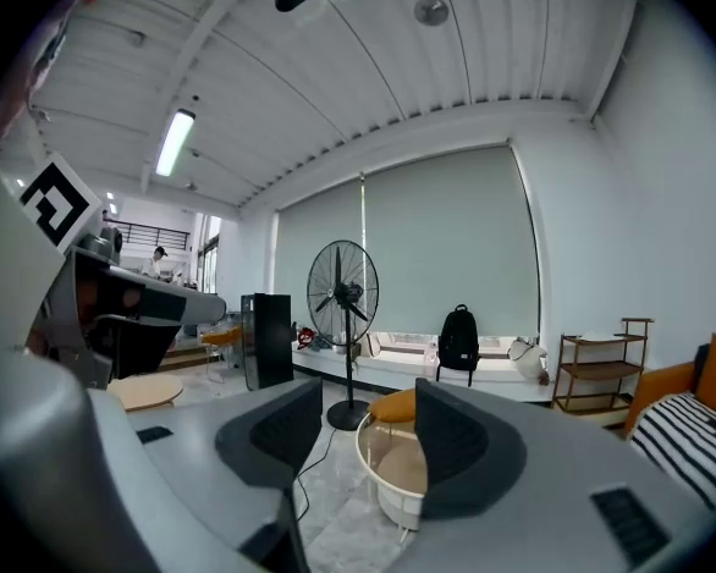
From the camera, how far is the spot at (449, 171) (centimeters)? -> 148.9cm.
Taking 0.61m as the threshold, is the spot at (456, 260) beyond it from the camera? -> Yes.
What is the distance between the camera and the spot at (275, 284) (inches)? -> 102.2in.
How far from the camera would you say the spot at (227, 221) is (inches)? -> 130.8in.
